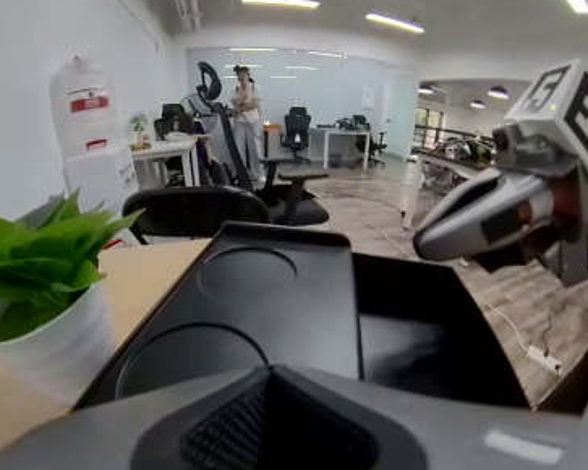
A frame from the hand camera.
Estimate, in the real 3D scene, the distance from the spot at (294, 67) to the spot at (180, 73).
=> Approximately 201.9 cm
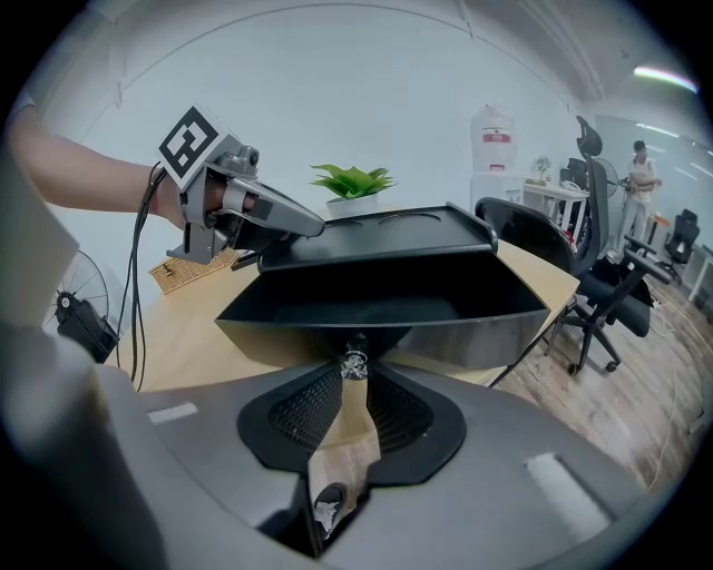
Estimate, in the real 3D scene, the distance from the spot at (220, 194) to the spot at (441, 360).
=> Approximately 24.2 cm
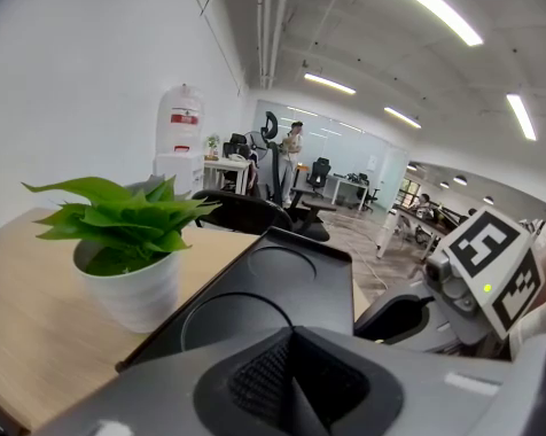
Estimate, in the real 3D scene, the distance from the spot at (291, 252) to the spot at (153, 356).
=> Approximately 18.7 cm
